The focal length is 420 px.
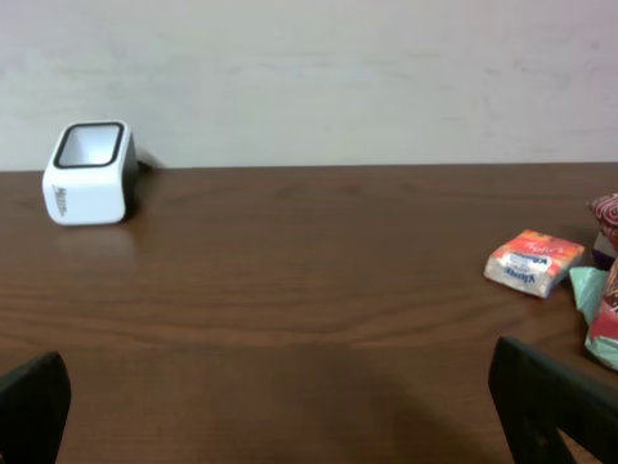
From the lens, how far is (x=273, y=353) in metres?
0.313

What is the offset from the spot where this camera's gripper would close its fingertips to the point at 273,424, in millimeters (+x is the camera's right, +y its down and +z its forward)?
(-14, 88, 169)

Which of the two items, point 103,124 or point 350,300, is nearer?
point 350,300

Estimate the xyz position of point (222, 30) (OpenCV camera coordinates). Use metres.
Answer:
(-0.109, -0.251, 0.509)

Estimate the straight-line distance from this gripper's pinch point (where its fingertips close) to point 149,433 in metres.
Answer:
0.205

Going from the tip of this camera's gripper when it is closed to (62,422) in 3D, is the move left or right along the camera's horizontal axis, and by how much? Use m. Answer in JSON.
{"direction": "left", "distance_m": 0.043}

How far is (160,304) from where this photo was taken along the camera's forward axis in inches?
13.95

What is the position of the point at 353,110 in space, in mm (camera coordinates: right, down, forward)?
(59, -167, 581)

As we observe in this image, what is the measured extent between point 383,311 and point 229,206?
9.42 inches

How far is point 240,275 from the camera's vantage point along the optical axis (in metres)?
0.394

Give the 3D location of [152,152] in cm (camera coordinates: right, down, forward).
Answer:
(-22.6, -11.4, 58.5)

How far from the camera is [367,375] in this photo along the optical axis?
11.80 inches

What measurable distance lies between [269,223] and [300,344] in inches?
7.32

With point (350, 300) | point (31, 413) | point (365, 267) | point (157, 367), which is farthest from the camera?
point (365, 267)

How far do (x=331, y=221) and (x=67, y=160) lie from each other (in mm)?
308

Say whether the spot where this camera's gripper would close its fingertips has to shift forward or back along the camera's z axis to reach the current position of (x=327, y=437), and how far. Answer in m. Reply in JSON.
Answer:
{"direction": "forward", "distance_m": 0.163}

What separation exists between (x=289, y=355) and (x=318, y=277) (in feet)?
0.322

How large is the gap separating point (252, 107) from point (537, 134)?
1.340 ft

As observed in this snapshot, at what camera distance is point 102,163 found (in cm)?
44.9

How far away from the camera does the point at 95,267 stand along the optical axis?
15.60 inches

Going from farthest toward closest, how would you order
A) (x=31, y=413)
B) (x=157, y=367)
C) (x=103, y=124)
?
1. (x=103, y=124)
2. (x=157, y=367)
3. (x=31, y=413)

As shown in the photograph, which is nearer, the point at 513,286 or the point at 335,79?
the point at 513,286

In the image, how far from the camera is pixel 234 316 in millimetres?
346

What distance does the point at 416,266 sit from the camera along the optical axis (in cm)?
41.4

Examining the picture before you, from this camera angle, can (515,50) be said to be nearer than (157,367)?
No

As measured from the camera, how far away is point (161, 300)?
1.173 feet

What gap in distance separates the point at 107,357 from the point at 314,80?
16.50 inches
